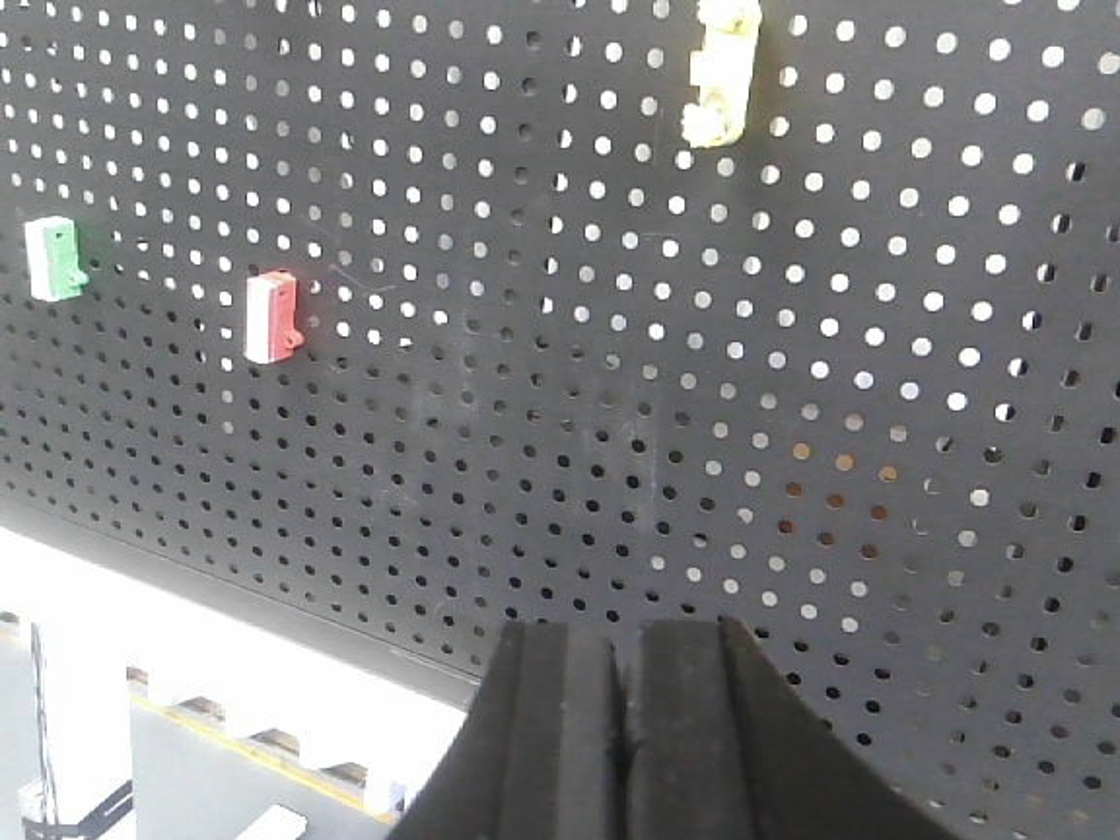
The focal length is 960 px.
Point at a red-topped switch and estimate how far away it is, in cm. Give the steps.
Position in the image: (269, 317)
Edges: (274, 271), (274, 362)
Apparent size = 362 - 271 = 91 px
Real size ~ 4.0 cm
Depth = focal length * real size / apparent size = 960 * 4.0 / 91 = 42.2 cm
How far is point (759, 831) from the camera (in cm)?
7.3
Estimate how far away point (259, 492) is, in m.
0.472
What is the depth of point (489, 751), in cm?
8.6
